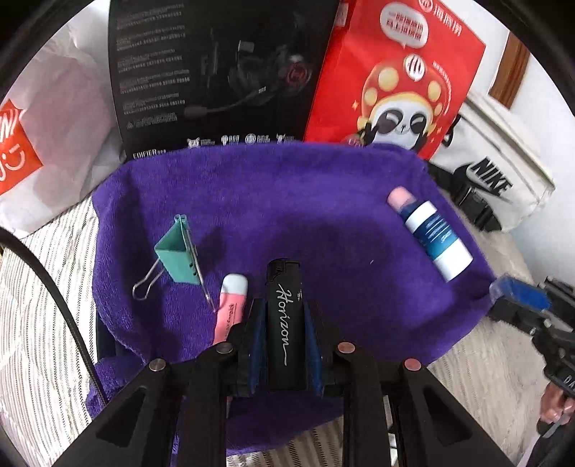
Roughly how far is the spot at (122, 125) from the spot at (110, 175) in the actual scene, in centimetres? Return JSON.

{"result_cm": 6.2}

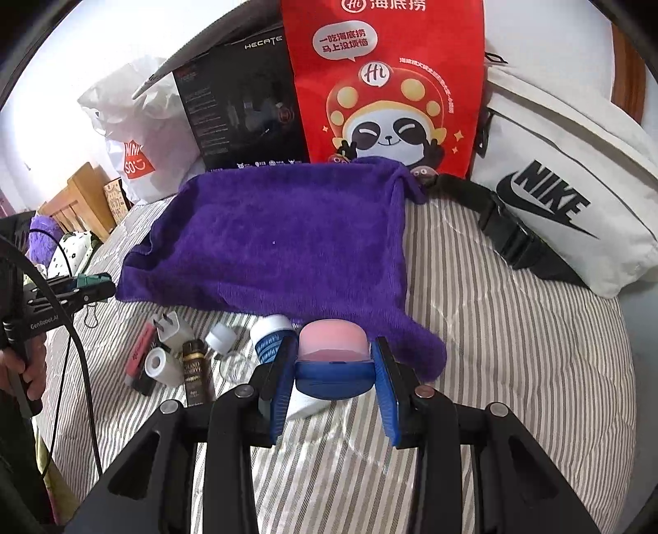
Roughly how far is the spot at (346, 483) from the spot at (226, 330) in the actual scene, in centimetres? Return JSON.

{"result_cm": 15.5}

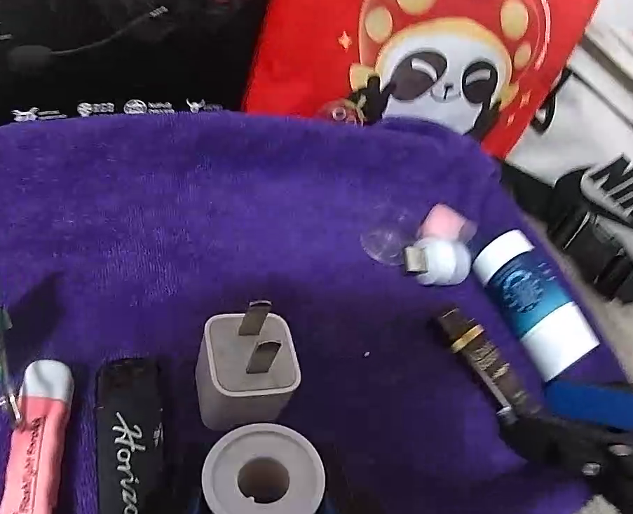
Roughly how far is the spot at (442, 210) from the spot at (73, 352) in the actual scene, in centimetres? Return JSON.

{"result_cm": 19.6}

